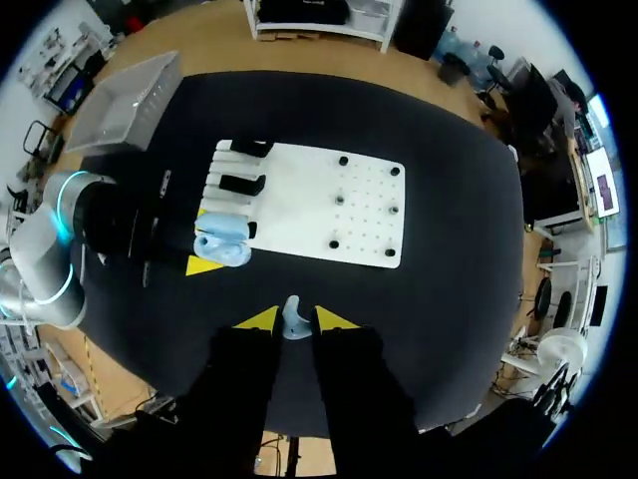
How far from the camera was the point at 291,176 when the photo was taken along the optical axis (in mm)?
290

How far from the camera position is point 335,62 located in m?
1.189

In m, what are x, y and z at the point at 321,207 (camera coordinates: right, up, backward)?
(0.022, 0.035, -0.285)

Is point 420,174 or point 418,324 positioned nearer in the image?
point 418,324

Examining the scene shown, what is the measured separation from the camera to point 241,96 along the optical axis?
12.46 inches

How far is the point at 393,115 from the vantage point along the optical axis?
1.018 feet

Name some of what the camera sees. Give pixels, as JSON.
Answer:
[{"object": "small pale earbud", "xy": [291, 321]}]

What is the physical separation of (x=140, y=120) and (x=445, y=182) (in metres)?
0.556

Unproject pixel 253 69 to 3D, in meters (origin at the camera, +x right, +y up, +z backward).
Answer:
(-0.386, 1.222, -1.190)

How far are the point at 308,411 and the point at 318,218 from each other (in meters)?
0.316

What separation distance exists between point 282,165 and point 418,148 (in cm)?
23.0

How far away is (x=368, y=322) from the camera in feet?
0.895

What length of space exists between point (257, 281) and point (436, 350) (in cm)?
31.5

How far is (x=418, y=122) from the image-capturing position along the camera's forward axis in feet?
1.016

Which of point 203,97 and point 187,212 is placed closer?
point 187,212

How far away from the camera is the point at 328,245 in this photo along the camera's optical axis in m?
0.280

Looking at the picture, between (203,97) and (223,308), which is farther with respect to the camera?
(203,97)

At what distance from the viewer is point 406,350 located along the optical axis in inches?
10.51
